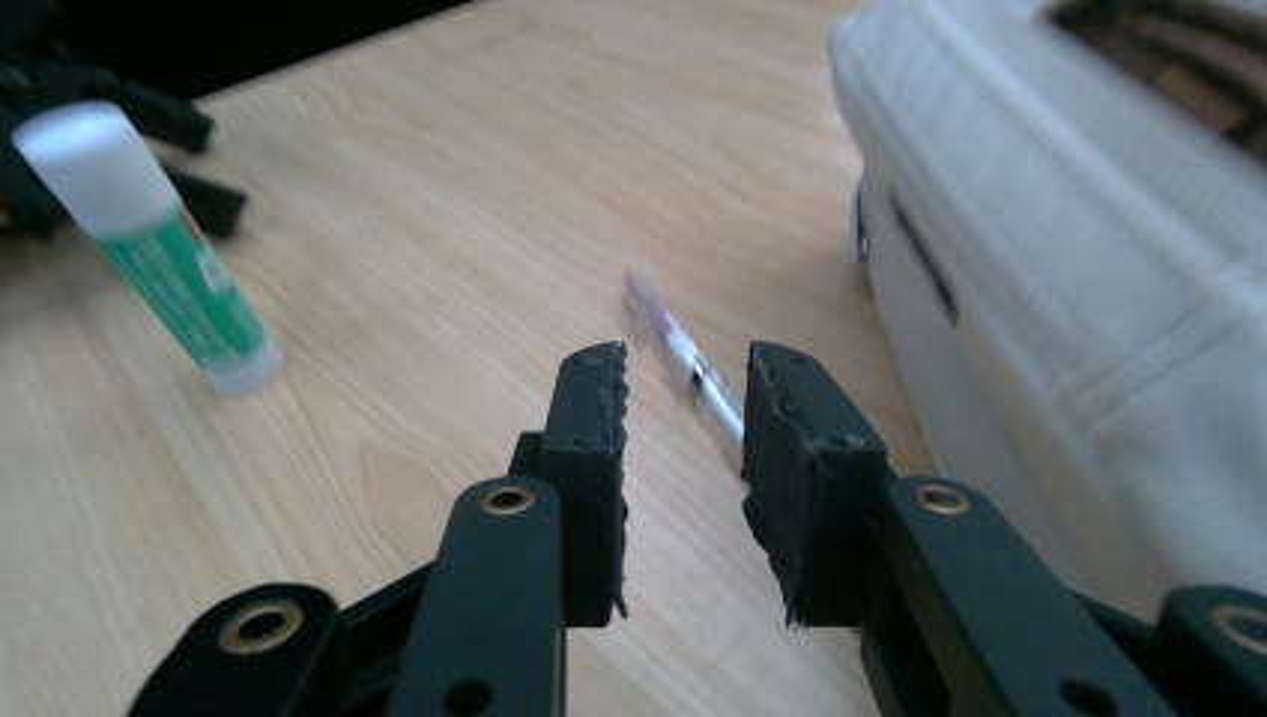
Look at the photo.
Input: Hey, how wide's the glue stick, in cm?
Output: 2.5 cm
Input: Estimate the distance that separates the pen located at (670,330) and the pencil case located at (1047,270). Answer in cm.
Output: 13.7 cm
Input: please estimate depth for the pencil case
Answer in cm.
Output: 10.4 cm
